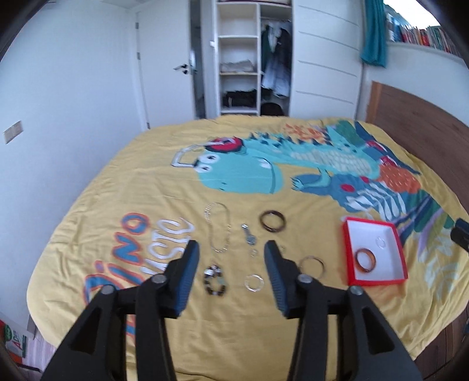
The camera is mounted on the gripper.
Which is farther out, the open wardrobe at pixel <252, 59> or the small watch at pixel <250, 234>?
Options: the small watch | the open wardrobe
the open wardrobe
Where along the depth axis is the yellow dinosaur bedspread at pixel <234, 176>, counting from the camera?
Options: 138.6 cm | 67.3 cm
67.3 cm
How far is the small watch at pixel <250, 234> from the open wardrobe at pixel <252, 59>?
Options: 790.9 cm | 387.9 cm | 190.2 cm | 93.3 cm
190.2 cm
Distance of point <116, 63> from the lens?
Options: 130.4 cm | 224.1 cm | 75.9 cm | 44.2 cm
130.4 cm
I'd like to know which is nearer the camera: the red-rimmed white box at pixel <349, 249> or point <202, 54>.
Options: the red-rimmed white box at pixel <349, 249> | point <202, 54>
the red-rimmed white box at pixel <349, 249>
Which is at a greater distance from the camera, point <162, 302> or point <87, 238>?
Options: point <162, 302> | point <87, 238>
point <87, 238>
